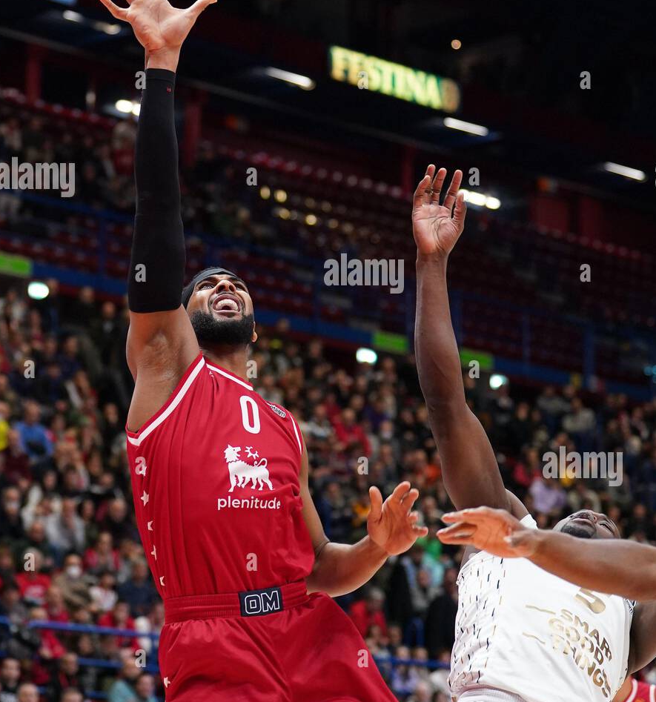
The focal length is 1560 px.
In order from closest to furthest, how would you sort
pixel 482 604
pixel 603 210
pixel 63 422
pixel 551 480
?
pixel 482 604, pixel 63 422, pixel 551 480, pixel 603 210

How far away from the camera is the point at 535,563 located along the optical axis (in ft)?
12.7

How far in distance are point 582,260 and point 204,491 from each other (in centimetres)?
2170

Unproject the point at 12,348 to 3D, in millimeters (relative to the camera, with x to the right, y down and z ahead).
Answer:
(-3053, -23, 15166)

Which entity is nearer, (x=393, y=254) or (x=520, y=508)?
(x=520, y=508)

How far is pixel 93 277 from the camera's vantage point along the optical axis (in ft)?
59.7

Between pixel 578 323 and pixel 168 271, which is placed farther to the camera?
pixel 578 323

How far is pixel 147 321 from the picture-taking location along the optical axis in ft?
16.1

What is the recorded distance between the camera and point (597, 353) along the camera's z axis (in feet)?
78.1

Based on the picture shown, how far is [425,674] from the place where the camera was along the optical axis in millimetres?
13919

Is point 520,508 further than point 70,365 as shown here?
No

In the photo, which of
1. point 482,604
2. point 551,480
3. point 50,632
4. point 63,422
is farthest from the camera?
point 551,480

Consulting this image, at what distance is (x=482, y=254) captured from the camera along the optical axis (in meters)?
24.5

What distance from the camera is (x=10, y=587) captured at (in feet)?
39.5

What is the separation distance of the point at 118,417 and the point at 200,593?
1084cm

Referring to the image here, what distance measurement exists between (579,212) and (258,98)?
7.63 m

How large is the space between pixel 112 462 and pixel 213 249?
513 cm

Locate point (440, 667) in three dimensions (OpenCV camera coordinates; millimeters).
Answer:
(1001, 2808, 13875)

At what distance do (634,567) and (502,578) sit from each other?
64 centimetres

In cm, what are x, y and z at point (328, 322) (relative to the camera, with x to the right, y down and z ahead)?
(1, -37, 2046)

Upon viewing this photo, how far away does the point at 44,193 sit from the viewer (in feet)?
62.8

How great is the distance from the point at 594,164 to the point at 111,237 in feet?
34.4

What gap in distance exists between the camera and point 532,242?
84.2 ft
